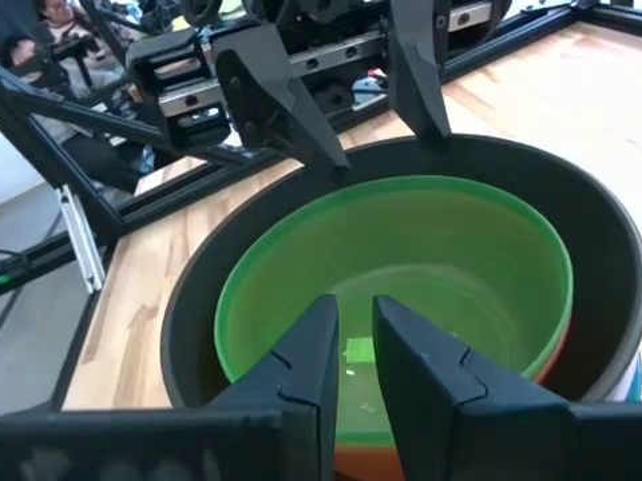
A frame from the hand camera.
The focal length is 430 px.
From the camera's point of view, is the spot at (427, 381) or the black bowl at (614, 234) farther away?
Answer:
The black bowl at (614, 234)
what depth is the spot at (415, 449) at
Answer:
7.7cm
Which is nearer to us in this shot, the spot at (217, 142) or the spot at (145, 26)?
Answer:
The spot at (217, 142)
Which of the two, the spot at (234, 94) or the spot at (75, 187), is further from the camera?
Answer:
The spot at (75, 187)
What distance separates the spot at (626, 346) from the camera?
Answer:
10.4cm
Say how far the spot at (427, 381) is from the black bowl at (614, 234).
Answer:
9.6cm
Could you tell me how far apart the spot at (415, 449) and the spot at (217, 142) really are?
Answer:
18.8cm
